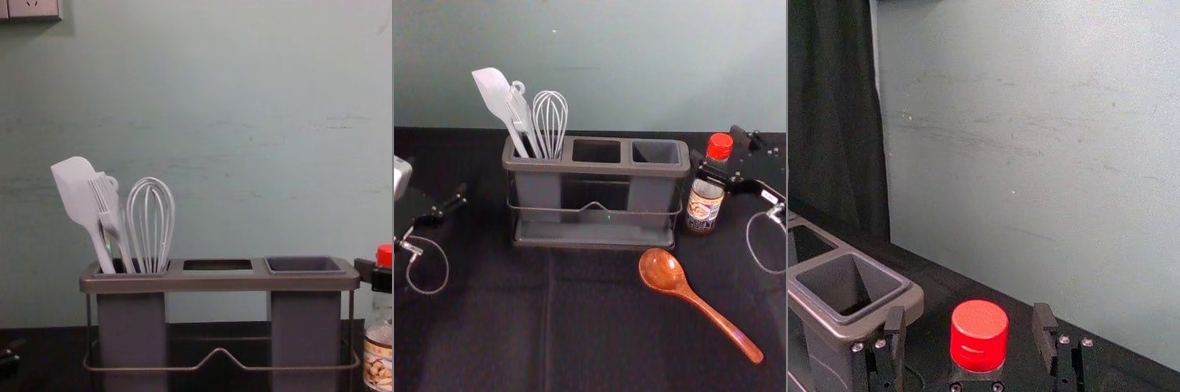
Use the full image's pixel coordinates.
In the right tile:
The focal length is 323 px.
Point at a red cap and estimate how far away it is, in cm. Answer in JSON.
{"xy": [979, 326], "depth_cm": 16.0}
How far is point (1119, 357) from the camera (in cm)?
34.9
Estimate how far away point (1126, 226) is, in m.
0.607
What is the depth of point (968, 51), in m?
0.710
